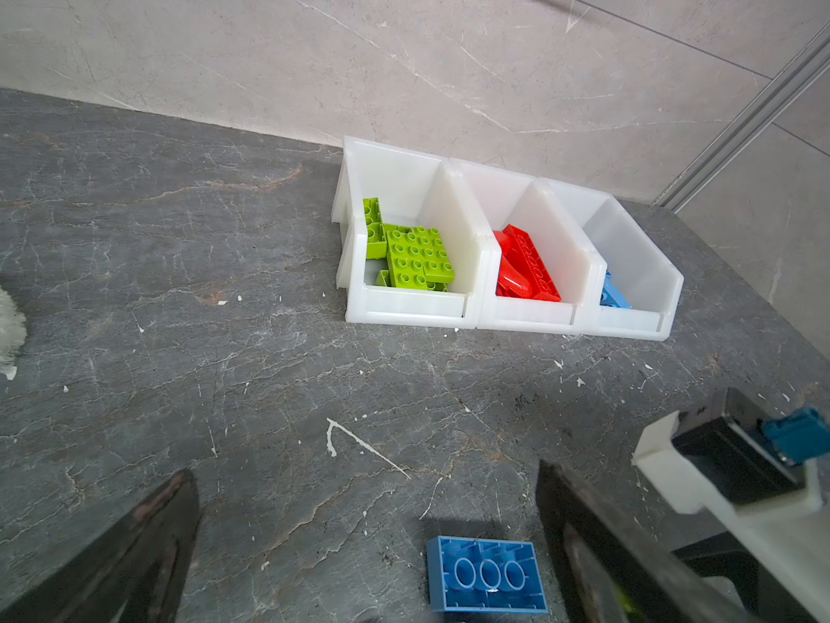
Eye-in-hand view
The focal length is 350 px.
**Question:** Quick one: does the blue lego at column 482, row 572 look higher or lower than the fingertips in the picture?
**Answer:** In the picture, the blue lego at column 482, row 572 appears lower than the fingertips.

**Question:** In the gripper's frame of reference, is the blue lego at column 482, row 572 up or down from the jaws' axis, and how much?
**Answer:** The up/down move of the end effector in its own frame that lines it up with the blue lego at column 482, row 572 is 14.5 cm down.

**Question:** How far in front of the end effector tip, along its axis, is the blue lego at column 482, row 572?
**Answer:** Around 5.5 cm forward.

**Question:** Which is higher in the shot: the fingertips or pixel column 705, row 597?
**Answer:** The fingertips are higher in the shot.

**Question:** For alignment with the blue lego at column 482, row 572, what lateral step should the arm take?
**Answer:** For the blue lego at column 482, row 572: 6.7 cm to the right.

